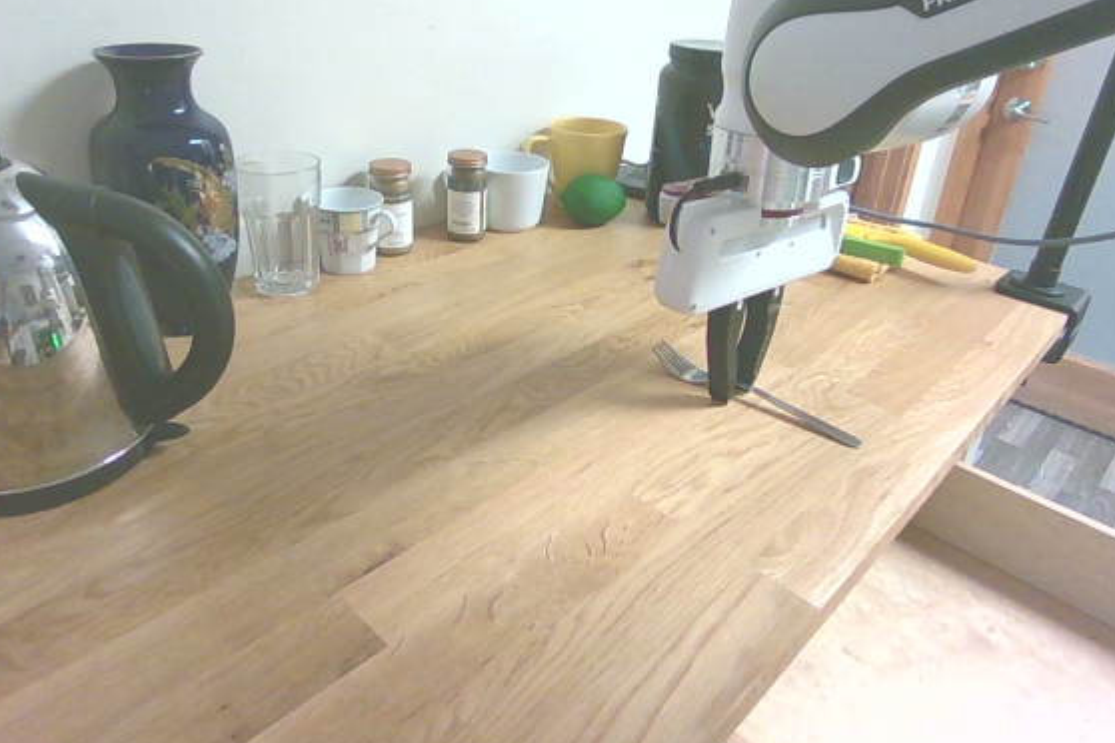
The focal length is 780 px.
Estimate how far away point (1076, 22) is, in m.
0.345
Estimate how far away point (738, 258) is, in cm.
57.7
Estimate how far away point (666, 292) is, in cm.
56.6
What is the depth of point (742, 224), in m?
0.567
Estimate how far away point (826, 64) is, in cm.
41.1
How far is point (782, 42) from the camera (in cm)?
42.7
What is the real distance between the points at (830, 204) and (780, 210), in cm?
8.5
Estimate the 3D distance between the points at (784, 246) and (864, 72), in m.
0.225
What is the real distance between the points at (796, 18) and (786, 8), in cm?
1.2
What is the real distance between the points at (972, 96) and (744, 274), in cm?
18.9
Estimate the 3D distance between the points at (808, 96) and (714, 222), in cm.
13.8
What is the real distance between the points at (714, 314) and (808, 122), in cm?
22.1
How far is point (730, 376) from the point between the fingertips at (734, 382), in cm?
3.1
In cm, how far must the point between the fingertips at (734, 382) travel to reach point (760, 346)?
3.8
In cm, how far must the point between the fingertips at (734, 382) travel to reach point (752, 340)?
3.9
